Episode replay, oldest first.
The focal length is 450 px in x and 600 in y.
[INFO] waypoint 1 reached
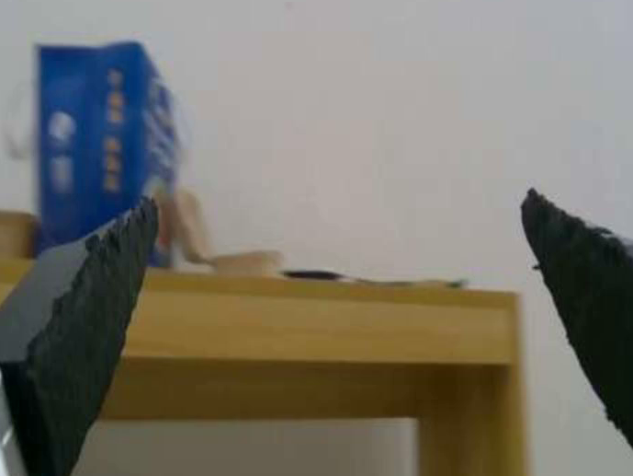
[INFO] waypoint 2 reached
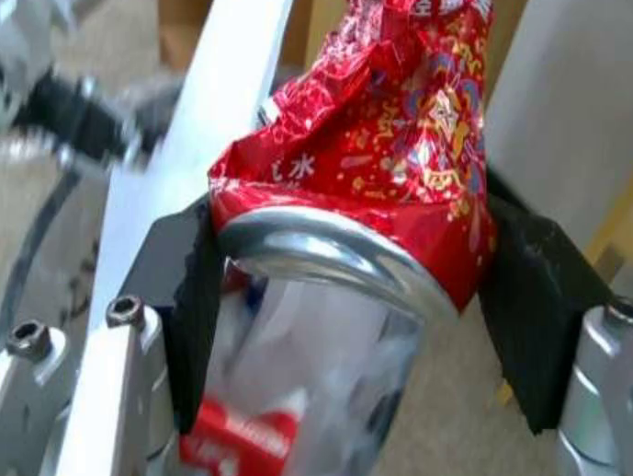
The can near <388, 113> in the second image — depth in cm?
10.4 cm

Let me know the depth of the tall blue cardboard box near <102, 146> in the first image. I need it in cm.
70.4 cm

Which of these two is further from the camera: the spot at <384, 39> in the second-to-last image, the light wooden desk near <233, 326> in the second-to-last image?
the spot at <384, 39> in the second-to-last image

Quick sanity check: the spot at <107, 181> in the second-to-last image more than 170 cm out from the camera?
no

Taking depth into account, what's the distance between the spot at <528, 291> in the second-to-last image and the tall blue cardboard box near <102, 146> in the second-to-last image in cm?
109.2 cm

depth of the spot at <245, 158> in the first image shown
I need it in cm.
111.1 cm

